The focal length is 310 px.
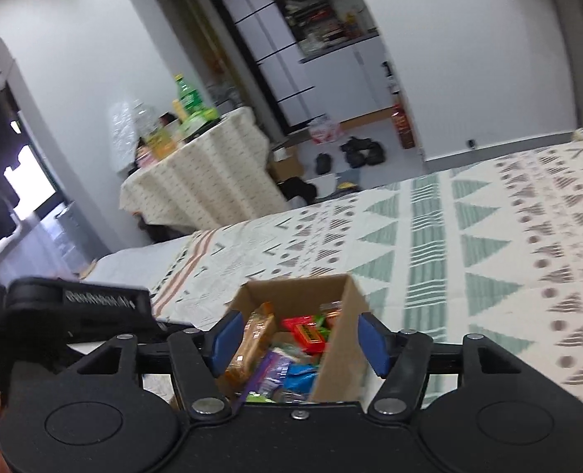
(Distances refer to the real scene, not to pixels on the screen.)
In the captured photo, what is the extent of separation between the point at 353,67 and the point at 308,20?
0.78 metres

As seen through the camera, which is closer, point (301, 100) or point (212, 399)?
point (212, 399)

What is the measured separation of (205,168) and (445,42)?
1169mm

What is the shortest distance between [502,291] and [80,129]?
2.03 meters

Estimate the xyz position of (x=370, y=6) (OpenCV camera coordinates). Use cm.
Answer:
(34.3, -103.4, 107.1)

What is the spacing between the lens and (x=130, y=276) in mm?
911

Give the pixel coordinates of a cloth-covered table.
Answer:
[196,177]

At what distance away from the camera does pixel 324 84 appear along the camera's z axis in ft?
8.24

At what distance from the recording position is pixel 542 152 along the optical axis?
440mm

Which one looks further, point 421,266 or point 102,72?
point 102,72

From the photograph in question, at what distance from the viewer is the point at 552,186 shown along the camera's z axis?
1.201 ft

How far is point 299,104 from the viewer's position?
3.17 m

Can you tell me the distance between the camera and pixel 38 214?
2169 millimetres

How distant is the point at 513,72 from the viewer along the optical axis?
1.00 m

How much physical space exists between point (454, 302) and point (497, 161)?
352mm

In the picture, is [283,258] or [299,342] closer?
[299,342]

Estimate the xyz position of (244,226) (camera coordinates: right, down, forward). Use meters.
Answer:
(-0.124, -0.026, 0.808)

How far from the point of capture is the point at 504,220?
0.38m
